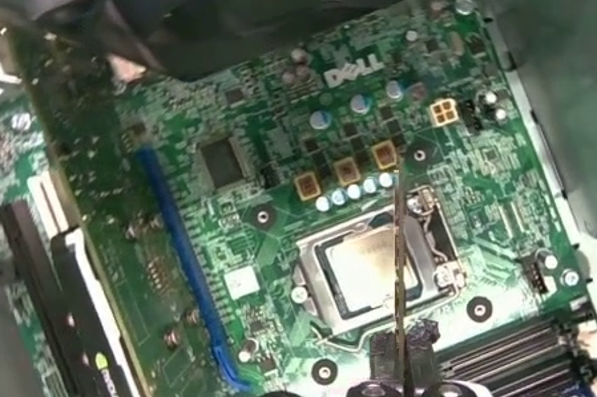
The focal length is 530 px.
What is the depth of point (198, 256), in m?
0.23
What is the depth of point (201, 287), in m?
0.23
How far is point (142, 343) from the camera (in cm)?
16.9
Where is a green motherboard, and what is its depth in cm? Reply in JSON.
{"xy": [282, 152], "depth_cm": 23.6}
